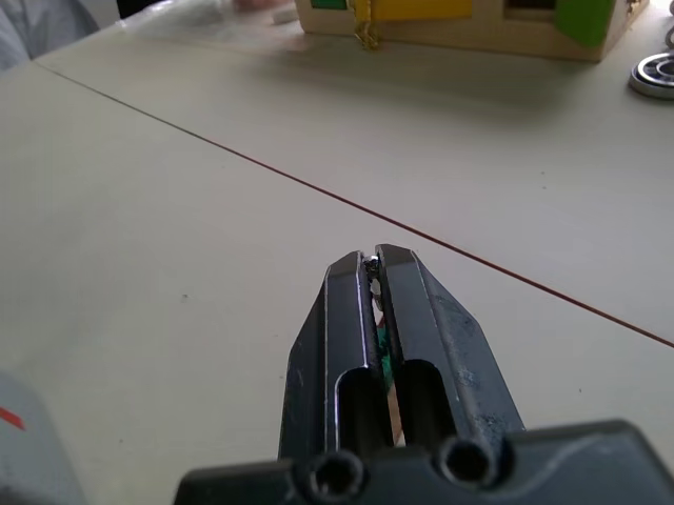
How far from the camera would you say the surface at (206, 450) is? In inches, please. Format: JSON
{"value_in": 5.7}
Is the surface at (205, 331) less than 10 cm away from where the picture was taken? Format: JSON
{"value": false}
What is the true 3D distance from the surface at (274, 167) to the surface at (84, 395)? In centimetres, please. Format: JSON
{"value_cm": 15.7}
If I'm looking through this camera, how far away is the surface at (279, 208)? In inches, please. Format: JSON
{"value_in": 9.0}
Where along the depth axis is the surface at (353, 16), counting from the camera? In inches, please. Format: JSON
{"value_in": 15.1}
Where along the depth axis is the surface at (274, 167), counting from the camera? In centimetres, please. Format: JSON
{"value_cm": 25.7}
